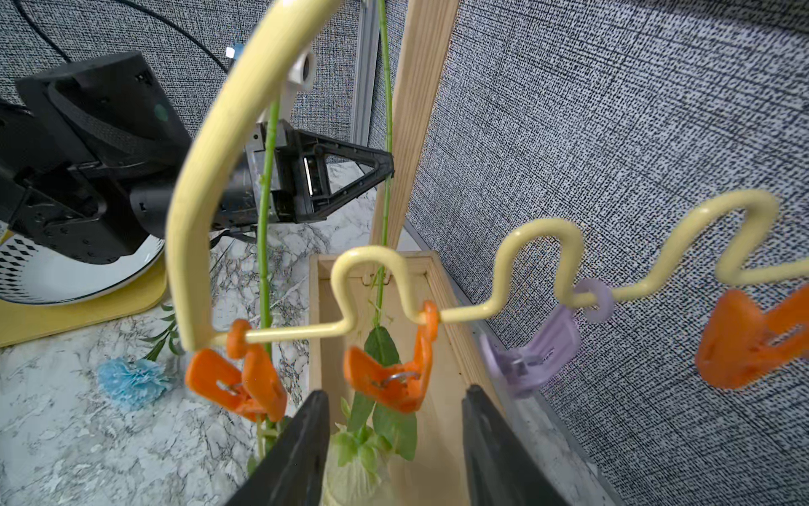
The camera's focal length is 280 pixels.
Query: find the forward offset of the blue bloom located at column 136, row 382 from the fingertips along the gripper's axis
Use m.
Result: 0.16 m
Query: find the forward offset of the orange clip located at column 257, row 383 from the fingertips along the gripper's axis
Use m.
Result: 0.02 m
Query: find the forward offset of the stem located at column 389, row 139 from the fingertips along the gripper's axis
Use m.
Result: 0.30 m
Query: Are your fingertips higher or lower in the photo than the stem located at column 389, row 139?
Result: lower
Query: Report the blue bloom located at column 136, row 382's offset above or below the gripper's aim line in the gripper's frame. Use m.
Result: 0.19 m down
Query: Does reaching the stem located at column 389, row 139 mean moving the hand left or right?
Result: left
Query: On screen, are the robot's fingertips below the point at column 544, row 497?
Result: no
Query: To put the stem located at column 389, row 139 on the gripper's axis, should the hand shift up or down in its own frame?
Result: up
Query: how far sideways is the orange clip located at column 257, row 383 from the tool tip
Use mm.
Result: 58 mm to the left
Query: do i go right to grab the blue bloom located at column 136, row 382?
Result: no
